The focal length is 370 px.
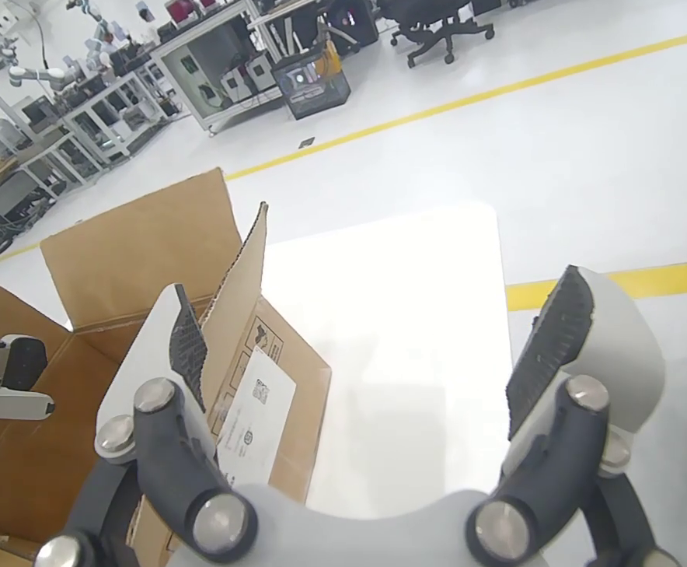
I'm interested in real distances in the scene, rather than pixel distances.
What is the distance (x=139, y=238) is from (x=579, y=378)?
426 millimetres

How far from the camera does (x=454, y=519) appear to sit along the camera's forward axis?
0.192ft

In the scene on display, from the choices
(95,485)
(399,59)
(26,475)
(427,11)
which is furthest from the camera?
(399,59)

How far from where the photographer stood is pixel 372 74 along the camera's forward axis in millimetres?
3098

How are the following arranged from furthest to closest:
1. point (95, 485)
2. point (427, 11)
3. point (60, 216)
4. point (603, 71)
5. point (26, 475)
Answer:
1. point (60, 216)
2. point (427, 11)
3. point (603, 71)
4. point (26, 475)
5. point (95, 485)

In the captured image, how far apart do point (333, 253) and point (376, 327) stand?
7.20 inches

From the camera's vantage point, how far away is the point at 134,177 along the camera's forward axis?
3950 millimetres

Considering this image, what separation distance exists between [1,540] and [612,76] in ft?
8.188

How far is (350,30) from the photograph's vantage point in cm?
358.3

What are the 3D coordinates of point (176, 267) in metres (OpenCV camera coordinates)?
(-0.174, -0.015, 0.395)

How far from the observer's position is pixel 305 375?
390mm

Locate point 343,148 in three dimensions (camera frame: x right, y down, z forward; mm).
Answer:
(-23, -875, 2421)

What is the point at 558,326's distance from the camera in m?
0.087

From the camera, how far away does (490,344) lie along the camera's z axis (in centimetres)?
38.9

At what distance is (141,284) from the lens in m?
0.417

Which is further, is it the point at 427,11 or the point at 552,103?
the point at 427,11

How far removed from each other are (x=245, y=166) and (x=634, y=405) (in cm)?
314.5

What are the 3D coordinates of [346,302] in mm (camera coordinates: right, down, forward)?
(0, 28, 523)

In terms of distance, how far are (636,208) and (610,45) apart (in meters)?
1.383

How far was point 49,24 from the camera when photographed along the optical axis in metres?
4.767

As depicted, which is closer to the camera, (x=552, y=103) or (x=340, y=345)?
(x=340, y=345)

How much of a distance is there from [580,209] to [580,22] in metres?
1.808

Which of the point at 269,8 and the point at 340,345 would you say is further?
the point at 269,8
